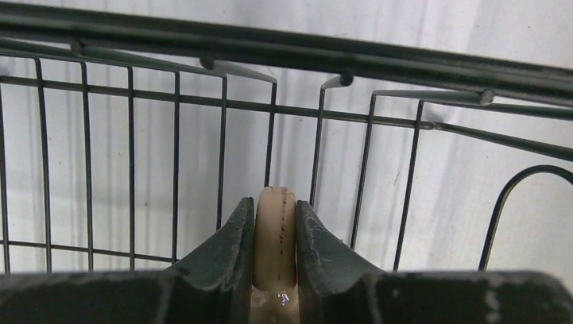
Q: At what distance from the camera does the spot at pixel (x=87, y=47) appear in centimetres? Answer in a sentence.
A: It's 6.6 cm away.
Q: From the camera's point of view, is the spot at pixel (x=440, y=26) or the spot at pixel (x=194, y=30) farther away? Tell me briefly.
A: The spot at pixel (x=440, y=26), by depth.
Q: Looking at this photo, what's the depth of the spot at pixel (x=25, y=195) in centimetres? Tell me briefly.
A: Maybe 22.8 cm.
Q: In this picture, how far from the camera is the spot at pixel (x=184, y=236) in centimetres? Answer in a sentence.
A: That's 22.8 cm.
